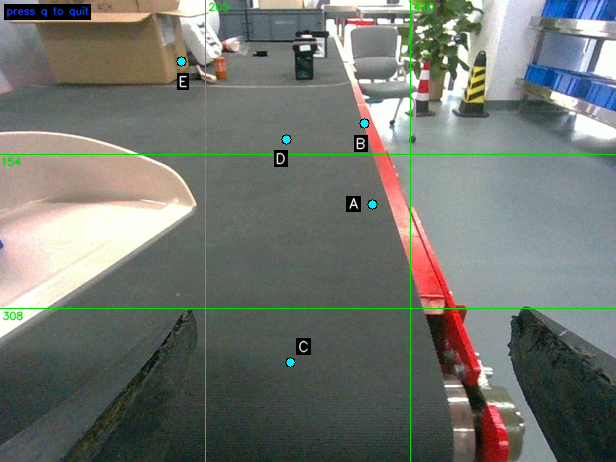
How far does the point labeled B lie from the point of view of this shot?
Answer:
41.0 in
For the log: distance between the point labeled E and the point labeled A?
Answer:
56.2 in
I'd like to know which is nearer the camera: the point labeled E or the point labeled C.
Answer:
the point labeled C
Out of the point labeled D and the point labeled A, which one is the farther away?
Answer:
the point labeled D
